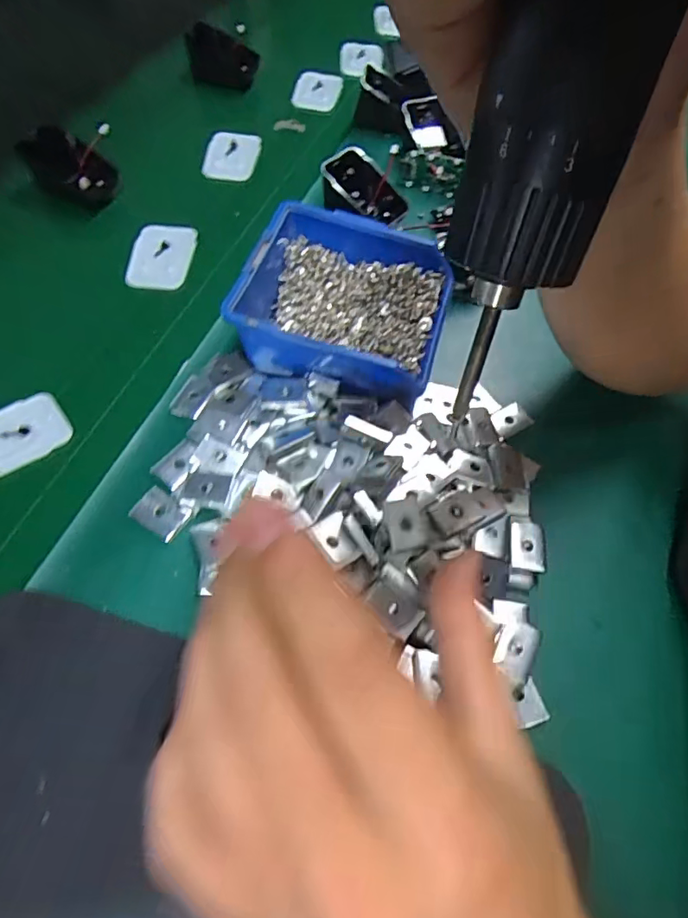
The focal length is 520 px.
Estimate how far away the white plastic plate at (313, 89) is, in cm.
54.5
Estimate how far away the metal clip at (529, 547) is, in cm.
29.2
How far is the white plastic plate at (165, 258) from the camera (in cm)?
40.6
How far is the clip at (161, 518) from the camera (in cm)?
28.9
